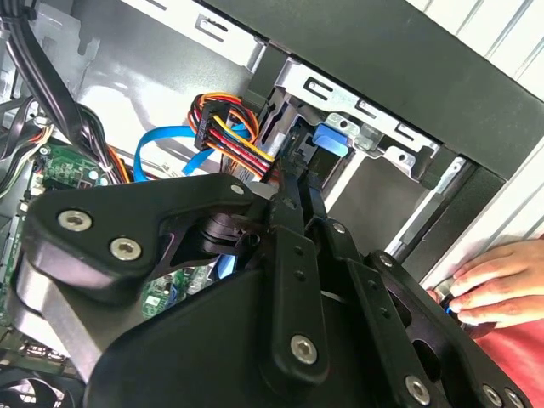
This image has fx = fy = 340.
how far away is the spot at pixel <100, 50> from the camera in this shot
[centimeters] Approx. 27.1 centimeters.
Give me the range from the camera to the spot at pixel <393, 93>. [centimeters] Approx. 13.7 centimeters.
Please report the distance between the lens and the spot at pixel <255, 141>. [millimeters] Approx. 216 millimeters.
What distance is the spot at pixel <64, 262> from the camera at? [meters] Approx. 0.066 meters.
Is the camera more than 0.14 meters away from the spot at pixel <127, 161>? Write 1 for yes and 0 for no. 1
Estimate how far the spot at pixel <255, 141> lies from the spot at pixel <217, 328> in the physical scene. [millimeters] Approx. 160 millimeters.
